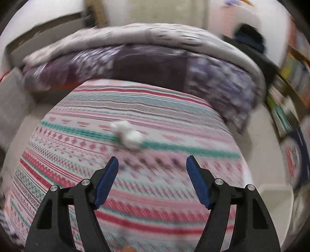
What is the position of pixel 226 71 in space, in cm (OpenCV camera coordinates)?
(24.1, -18.5, 30.1)

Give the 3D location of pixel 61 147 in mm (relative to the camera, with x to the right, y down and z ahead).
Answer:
(-222, 46, 226)

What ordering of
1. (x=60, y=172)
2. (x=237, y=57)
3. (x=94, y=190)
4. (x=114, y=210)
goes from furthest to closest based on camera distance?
(x=237, y=57), (x=60, y=172), (x=114, y=210), (x=94, y=190)

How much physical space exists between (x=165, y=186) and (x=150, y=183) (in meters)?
0.026

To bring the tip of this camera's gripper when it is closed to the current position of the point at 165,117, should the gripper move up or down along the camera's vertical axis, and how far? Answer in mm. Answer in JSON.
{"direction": "up", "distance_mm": 59}

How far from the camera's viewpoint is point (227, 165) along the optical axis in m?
0.201

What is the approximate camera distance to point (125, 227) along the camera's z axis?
0.461 ft

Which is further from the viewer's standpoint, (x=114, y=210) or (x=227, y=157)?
(x=227, y=157)

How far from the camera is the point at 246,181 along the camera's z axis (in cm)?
17.5

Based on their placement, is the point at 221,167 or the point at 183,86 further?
the point at 183,86

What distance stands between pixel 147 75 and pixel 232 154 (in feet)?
1.101

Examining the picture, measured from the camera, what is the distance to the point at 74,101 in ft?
1.042

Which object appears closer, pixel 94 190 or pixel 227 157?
pixel 94 190

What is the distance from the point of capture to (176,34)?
324 mm

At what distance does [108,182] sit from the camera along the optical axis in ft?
0.274

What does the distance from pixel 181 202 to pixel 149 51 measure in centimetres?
42.3

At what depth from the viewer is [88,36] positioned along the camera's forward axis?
423 mm

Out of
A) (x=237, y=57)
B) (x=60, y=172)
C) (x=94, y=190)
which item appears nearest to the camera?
(x=94, y=190)

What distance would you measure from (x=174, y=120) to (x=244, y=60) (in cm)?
35.3

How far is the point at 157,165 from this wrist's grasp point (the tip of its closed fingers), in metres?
0.084

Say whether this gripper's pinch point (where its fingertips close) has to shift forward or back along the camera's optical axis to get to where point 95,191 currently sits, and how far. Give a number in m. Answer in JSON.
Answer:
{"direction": "back", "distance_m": 0.066}

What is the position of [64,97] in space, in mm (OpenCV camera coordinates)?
(-317, -110, 336)

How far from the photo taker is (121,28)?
15.83 inches

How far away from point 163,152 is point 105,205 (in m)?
0.145

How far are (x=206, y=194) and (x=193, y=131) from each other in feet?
0.641

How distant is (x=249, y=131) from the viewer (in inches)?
22.46

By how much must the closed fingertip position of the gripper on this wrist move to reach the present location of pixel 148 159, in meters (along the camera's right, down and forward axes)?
(-0.008, 0.020, 0.081)
